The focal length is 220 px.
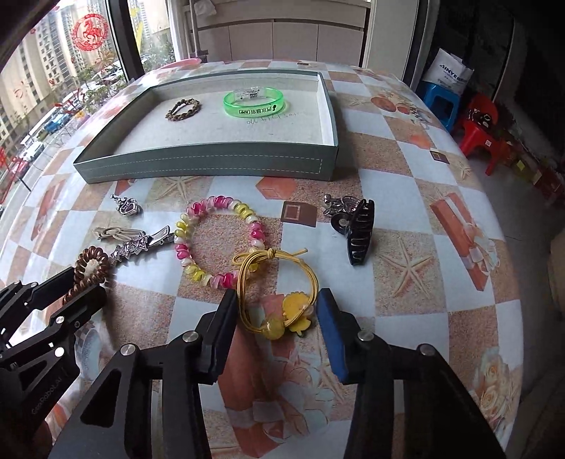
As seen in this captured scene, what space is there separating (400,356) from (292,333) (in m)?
0.065

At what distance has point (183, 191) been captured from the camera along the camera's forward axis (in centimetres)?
17.2

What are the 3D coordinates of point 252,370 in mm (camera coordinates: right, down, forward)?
(-14, 72, 106)

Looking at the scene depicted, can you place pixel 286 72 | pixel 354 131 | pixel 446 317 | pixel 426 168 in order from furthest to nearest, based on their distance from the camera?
pixel 286 72, pixel 354 131, pixel 426 168, pixel 446 317

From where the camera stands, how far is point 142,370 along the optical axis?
0.061 metres

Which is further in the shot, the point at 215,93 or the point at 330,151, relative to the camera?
the point at 215,93

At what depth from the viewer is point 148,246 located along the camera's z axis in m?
0.140

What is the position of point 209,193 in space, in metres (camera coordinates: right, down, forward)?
(-0.055, -0.039, 0.170)

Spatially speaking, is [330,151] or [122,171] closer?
[330,151]

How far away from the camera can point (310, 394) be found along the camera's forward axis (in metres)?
0.098

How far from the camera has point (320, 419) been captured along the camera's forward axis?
0.090 metres

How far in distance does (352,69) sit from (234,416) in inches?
23.46

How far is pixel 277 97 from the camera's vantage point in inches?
9.48

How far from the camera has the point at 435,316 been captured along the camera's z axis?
115 mm

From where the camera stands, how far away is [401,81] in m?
0.357

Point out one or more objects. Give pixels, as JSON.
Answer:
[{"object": "yellow hair tie", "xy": [279, 290]}]

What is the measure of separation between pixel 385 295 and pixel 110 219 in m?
0.235

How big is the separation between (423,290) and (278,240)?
0.111m
